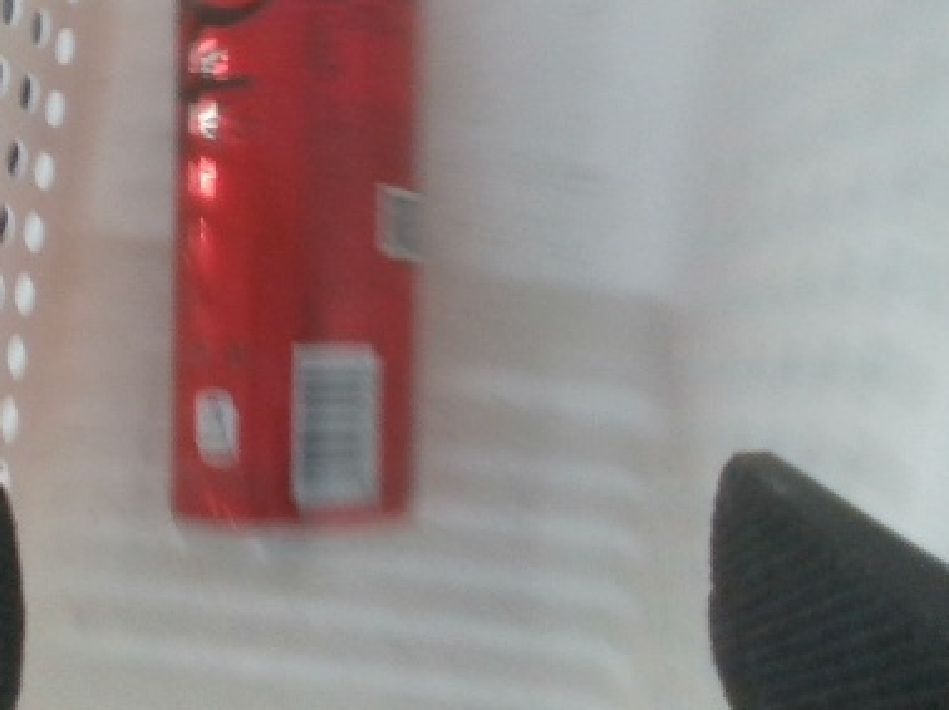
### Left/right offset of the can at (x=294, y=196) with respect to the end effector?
Left: 0.4 inches.

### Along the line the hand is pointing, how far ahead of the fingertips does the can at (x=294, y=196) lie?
4.9 inches.

